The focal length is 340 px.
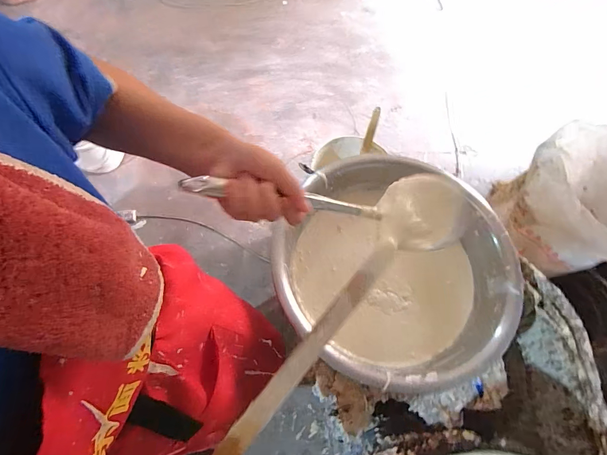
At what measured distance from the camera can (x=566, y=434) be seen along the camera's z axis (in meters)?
0.78

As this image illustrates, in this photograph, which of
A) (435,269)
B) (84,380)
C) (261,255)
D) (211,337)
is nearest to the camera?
(84,380)

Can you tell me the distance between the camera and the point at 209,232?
60.89 inches

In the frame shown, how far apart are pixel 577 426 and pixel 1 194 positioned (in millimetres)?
1006

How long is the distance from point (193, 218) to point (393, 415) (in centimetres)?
113.7

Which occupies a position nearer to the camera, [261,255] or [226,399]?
[226,399]

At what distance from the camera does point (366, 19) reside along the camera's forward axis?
2.16 meters

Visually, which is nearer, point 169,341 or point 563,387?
point 169,341

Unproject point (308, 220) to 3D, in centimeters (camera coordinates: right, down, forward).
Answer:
(1.1, -1.8, 84.0)

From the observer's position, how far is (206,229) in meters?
1.55

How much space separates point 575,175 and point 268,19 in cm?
202.5

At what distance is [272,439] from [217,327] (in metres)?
0.96

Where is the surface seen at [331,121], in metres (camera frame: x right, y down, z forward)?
(0.156, -0.605, 1.944)

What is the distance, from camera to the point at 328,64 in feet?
6.92

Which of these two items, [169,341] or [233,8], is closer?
[169,341]

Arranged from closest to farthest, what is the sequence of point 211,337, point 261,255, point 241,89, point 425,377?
point 211,337 → point 425,377 → point 261,255 → point 241,89

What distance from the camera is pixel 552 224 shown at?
1.01m

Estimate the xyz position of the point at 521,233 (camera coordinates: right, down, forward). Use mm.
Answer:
(669, 18, 1083)

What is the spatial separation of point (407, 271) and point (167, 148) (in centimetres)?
60.9

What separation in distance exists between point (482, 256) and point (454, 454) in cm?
44.2

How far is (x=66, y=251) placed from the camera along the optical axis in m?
0.17

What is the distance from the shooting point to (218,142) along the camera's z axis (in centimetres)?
33.7

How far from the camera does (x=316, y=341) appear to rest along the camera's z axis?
37.8 centimetres
